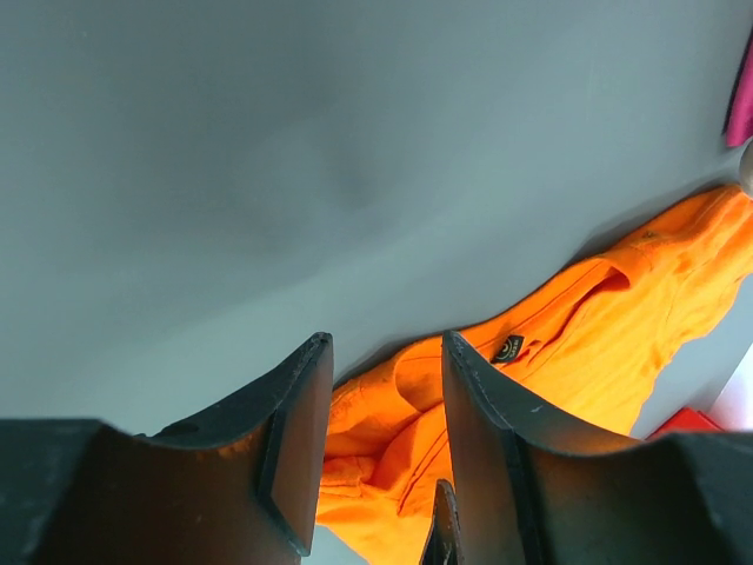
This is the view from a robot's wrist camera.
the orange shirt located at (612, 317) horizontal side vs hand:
right
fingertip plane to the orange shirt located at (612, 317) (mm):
108
